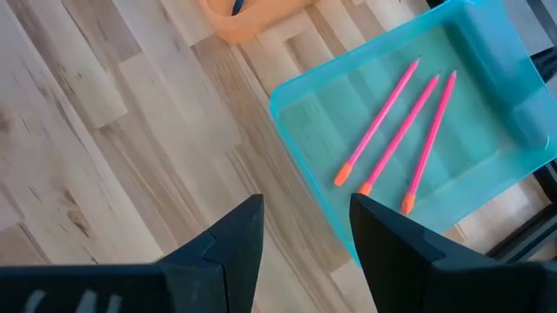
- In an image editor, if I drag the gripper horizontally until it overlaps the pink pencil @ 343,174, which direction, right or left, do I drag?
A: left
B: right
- B
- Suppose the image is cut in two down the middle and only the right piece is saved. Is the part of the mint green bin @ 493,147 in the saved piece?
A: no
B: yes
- B
